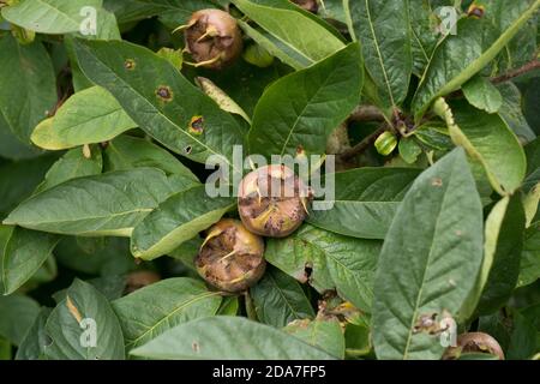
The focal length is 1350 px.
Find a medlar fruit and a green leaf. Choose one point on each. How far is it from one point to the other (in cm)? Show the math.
Medlar fruit: pixel (231, 257), depth ≈ 68.5 cm
Green leaf: pixel (427, 259), depth ≈ 61.7 cm
Difference in the image plane ≈ 9.2 cm
Depth difference = 68.5 − 61.7 = 6.8 cm
Distance = √(difference in the image plane² + depth difference²) = √(9.2² + 6.8²) = 11.4 cm
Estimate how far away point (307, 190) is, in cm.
68.0
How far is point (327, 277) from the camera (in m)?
0.68
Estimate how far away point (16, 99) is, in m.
0.81
